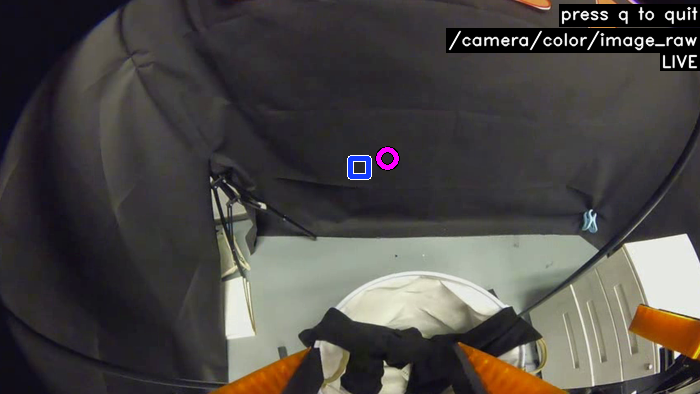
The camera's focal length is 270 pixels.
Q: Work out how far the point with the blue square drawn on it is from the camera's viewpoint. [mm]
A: 843
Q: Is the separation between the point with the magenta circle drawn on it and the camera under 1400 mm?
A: Yes
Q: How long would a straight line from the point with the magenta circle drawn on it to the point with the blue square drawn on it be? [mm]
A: 98
